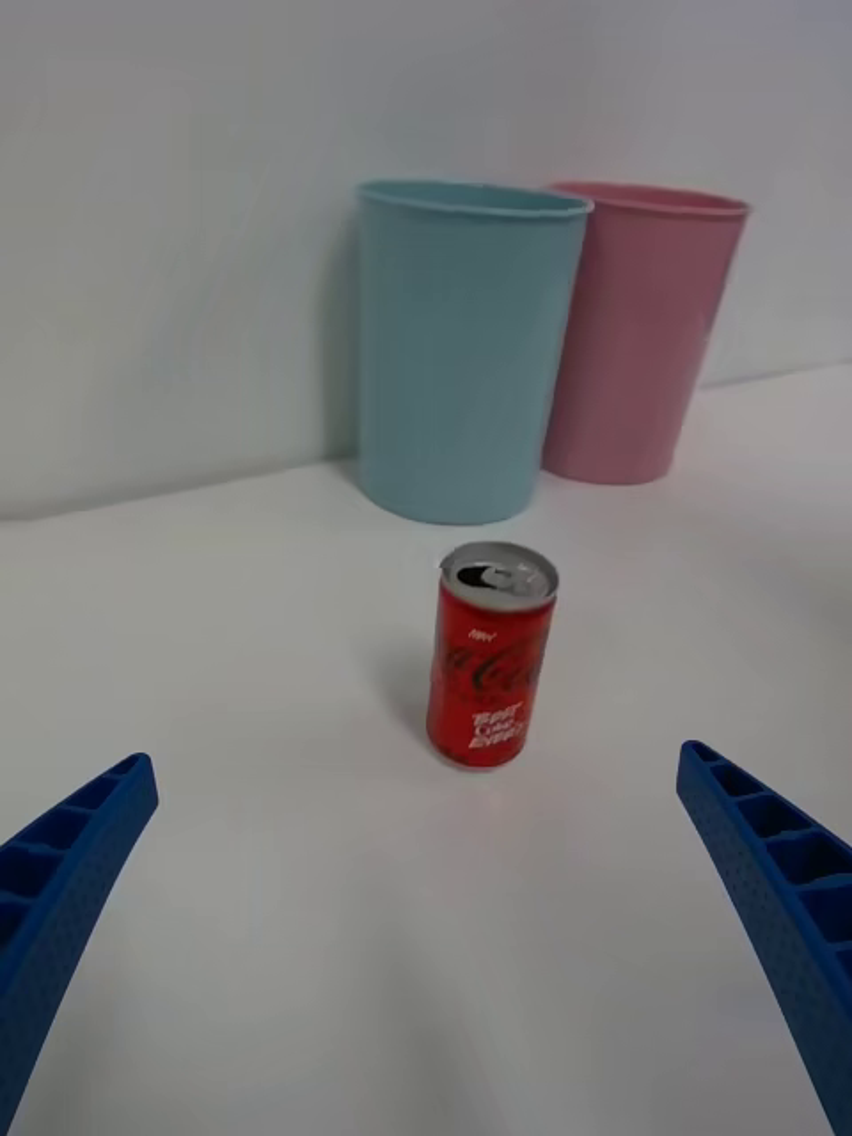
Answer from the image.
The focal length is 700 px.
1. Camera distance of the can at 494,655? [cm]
About 30.0 centimetres
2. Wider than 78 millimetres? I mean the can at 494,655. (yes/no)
No
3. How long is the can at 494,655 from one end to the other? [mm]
About 109 millimetres
